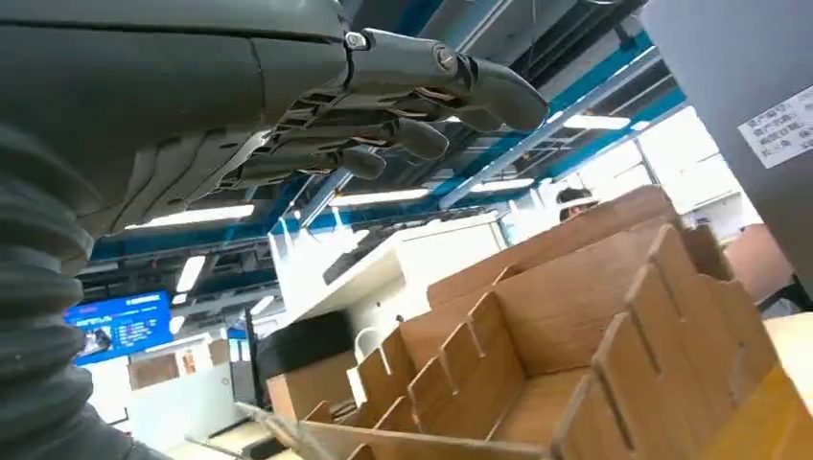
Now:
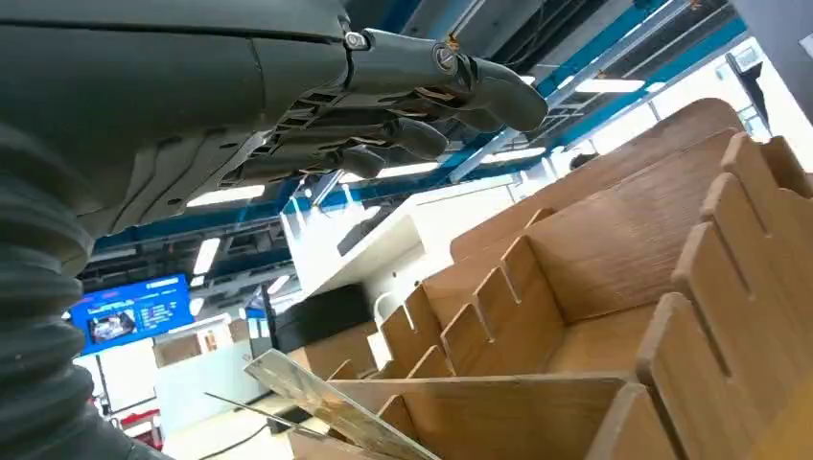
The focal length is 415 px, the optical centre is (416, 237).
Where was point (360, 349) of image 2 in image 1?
[340, 381]
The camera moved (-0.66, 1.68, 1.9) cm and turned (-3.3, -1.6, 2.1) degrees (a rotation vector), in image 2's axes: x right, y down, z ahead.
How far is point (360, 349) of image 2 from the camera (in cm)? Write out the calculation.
In image 1: (340, 381)
Lens distortion: small
Corrected for the turn = (340, 381) rotated by (3.3, 1.6, -2.1) degrees = (358, 357)
Disparity in y = 357 - 349 = 8 px, too small to triangulate
Estimated depth ~ 115.3 cm
